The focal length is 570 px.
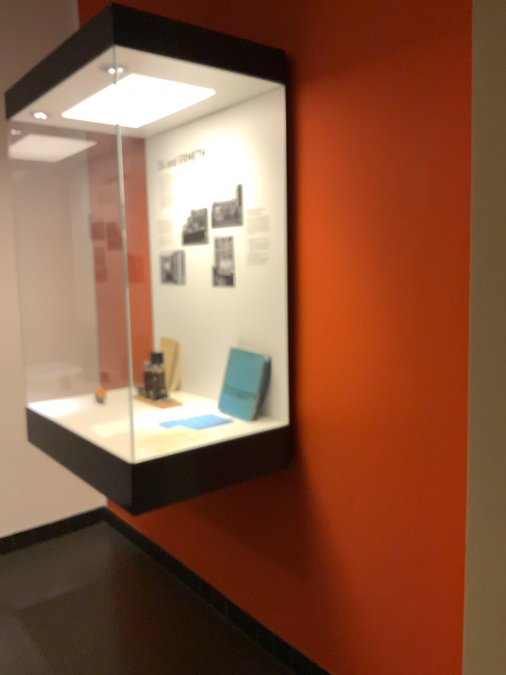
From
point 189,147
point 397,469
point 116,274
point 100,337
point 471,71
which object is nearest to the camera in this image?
point 471,71

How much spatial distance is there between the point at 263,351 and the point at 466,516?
0.89m

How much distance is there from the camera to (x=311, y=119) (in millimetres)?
1737

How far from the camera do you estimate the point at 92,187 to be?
9.86ft

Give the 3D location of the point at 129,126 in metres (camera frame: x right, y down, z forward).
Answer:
(-0.50, -0.82, 2.31)

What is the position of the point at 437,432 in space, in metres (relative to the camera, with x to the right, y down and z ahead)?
(0.48, 0.27, 1.49)

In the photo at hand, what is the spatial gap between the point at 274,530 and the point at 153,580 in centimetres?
88

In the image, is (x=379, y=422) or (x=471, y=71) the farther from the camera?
(x=379, y=422)

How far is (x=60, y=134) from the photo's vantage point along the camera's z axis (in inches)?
108

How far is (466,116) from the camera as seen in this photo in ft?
4.10

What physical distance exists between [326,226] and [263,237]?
271 millimetres

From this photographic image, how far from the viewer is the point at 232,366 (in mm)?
2025

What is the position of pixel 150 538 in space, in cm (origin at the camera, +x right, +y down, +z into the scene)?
(-50, 102, 280)

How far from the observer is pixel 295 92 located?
5.85ft

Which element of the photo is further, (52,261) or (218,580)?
(52,261)

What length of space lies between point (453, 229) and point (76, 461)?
138 centimetres

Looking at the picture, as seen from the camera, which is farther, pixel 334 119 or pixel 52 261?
pixel 52 261

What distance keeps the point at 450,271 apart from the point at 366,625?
3.62ft

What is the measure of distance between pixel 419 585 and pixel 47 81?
6.13 feet

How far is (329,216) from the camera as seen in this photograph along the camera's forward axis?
5.65 feet

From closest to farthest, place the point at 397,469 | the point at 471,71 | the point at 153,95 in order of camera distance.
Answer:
the point at 471,71 < the point at 397,469 < the point at 153,95

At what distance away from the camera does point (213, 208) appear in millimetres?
2162

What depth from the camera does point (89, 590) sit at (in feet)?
8.38
